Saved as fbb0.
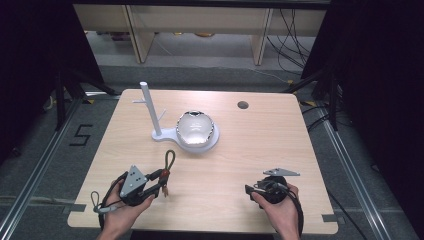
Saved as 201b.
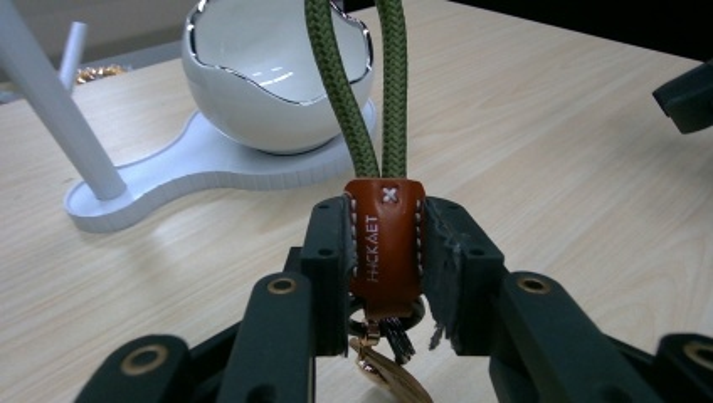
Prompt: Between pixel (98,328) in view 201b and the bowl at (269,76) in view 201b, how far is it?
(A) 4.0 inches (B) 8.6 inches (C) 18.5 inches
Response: B

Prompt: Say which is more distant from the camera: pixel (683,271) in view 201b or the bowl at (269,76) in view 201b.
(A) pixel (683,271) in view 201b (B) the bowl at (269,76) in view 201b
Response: B

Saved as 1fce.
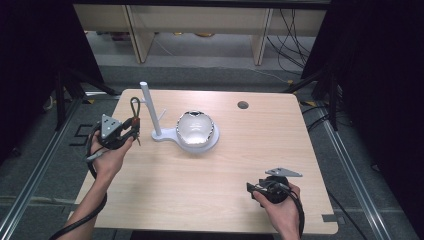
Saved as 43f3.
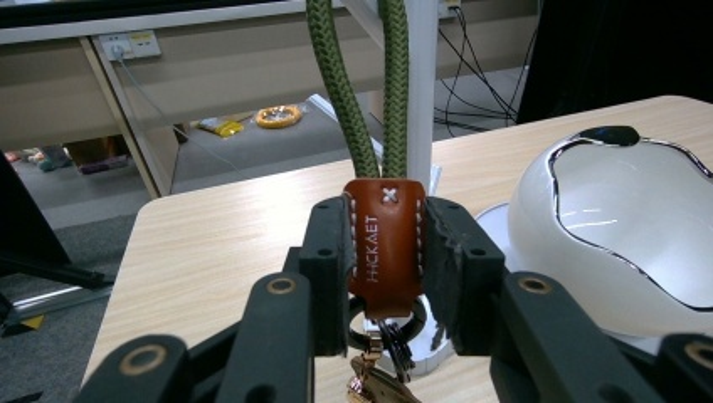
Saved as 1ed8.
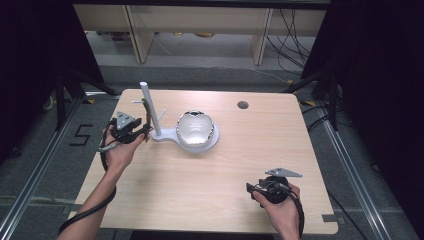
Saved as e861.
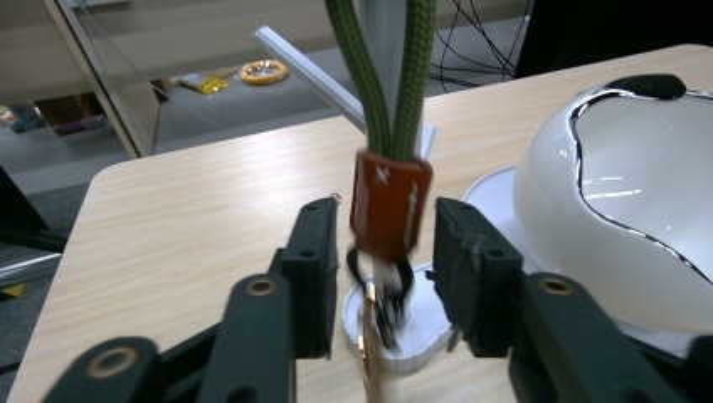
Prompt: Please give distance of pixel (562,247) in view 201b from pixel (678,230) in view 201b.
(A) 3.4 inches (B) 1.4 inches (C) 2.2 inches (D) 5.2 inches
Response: A

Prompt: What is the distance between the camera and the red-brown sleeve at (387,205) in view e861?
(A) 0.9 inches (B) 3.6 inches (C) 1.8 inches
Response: B

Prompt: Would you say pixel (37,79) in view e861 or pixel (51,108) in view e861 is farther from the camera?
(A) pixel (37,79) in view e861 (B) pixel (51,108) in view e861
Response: B

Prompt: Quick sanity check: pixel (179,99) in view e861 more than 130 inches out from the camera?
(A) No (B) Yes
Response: A

